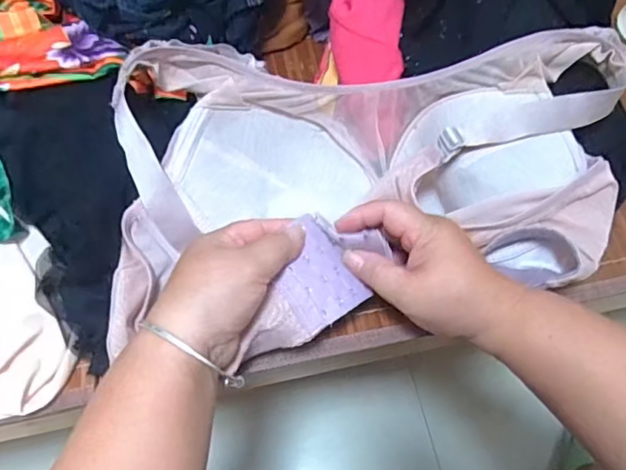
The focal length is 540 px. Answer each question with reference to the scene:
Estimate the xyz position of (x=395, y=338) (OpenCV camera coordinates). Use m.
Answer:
(0.063, 0.078, 0.399)

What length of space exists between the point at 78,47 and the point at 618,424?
1.470ft

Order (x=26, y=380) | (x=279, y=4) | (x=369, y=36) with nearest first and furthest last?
(x=26, y=380) → (x=369, y=36) → (x=279, y=4)

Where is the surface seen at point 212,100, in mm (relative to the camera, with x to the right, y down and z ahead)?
(-74, -100, 405)

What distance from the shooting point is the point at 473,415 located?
776mm

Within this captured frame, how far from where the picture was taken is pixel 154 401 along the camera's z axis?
0.283 meters

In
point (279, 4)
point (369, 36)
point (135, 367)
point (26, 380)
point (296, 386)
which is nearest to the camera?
point (135, 367)

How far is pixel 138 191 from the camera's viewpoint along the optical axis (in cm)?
38.7

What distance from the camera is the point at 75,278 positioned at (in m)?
0.388

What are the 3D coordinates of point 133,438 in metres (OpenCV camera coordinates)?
(-0.092, 0.104, 0.275)

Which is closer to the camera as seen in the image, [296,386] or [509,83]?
[509,83]

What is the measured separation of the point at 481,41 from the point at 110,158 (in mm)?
291

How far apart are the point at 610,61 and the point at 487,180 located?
0.139 meters

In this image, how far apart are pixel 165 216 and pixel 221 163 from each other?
6.2 centimetres

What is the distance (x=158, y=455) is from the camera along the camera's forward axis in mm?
277

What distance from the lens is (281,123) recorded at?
43.5 centimetres

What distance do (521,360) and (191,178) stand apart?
0.845ft

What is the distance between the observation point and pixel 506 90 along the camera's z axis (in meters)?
0.400

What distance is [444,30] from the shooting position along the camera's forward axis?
0.421 m

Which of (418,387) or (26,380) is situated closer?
(26,380)

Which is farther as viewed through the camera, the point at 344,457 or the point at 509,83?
the point at 344,457

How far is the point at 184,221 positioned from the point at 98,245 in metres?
0.061

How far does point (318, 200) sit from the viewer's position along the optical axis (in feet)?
1.451
